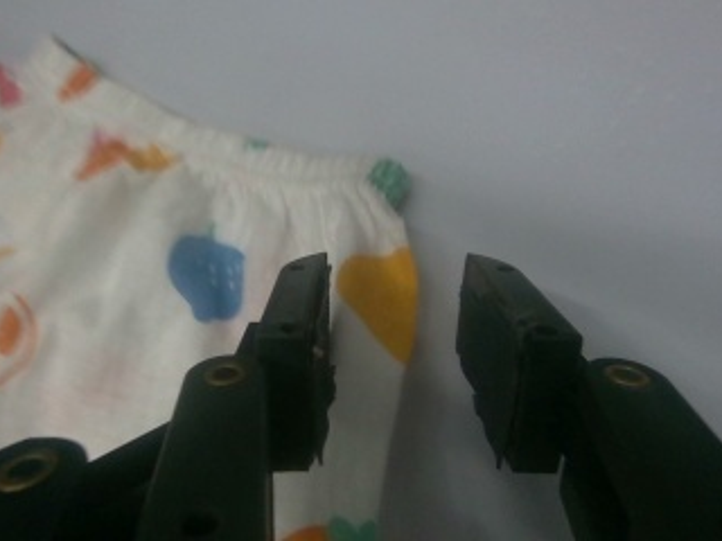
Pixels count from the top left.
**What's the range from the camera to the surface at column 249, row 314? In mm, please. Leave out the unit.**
124

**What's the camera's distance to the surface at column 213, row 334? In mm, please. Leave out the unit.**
123

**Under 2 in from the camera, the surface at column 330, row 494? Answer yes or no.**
No

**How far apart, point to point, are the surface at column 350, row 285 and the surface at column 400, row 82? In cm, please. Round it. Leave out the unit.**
9

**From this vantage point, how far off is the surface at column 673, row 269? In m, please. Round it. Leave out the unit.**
0.12

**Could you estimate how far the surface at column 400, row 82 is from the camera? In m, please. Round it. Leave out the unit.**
0.17

